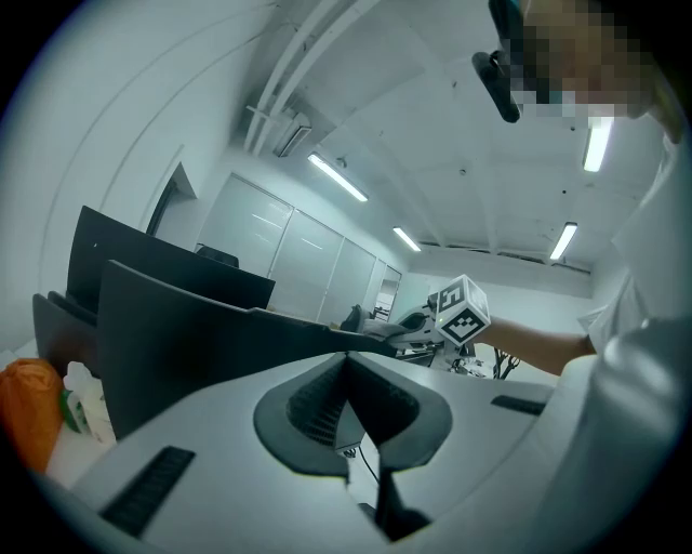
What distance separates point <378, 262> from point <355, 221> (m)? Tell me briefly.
Estimated: 1.31 m.
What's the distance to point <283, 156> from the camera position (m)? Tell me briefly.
Somewhere near 2.43 m.
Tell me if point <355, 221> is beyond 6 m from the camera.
No
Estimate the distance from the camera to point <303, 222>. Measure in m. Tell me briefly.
Maybe 2.87 m.
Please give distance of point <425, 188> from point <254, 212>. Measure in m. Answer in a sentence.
It comes to 3.20 m.
